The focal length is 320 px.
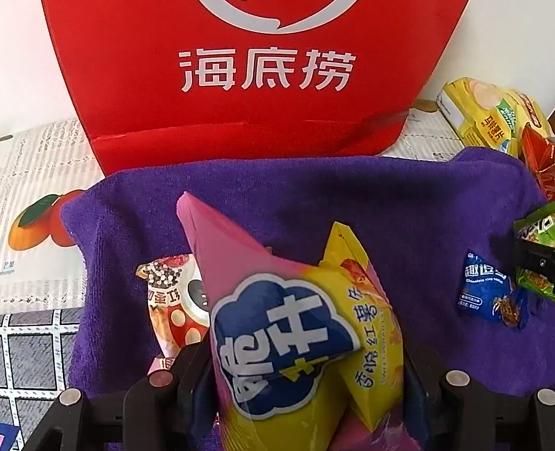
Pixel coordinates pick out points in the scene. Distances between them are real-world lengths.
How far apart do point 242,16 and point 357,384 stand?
155mm

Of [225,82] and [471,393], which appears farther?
[225,82]

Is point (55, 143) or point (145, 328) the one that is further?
point (55, 143)

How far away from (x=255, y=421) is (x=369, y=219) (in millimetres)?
166

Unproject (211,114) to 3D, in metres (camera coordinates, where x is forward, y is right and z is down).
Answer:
(0.181, -0.040, -0.065)

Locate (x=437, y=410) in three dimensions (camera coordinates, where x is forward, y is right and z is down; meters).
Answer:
(0.063, 0.039, 0.046)

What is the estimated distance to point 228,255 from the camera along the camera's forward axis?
85 mm

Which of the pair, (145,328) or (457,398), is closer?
(457,398)

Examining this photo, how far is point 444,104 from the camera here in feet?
0.992

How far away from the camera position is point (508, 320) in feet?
0.570

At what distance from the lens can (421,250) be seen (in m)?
0.206

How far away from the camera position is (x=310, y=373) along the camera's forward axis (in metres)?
0.071

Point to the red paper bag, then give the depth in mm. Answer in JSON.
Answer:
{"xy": [272, 6], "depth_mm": 126}

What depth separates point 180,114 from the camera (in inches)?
6.94

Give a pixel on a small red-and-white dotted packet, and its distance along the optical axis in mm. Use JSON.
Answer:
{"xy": [172, 305], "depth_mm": 129}

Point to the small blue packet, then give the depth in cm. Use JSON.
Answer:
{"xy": [490, 290], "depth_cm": 18.1}

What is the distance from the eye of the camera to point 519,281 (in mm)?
170

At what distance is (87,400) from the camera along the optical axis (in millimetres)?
67

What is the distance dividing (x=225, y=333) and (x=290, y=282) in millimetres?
21
